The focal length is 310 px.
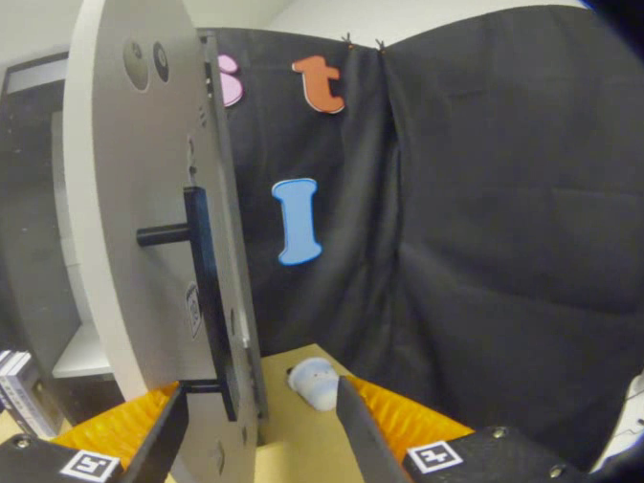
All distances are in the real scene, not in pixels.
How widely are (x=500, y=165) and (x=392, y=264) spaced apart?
2.167 feet

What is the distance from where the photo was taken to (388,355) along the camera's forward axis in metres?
1.418

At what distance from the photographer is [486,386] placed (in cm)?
96.7

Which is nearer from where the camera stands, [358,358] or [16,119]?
[16,119]

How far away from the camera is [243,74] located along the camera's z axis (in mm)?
920

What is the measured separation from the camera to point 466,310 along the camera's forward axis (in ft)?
3.509

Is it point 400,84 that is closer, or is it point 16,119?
point 16,119

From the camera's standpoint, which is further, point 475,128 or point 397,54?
point 397,54

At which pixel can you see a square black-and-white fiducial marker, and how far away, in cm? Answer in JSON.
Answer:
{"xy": [91, 466], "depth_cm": 4.7}

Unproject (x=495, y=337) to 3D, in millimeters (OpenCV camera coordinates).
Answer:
(643, 368, 962)

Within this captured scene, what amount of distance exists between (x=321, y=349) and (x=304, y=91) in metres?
1.119

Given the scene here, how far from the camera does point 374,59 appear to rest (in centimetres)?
119.3

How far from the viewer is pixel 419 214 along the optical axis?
1.227 metres

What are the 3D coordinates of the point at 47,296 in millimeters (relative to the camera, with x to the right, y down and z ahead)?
(-506, 110, 412)

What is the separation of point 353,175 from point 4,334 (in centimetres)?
137.2

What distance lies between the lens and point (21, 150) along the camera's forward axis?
0.350 metres

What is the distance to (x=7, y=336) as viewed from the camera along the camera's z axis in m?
0.524

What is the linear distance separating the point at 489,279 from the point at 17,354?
1.445m
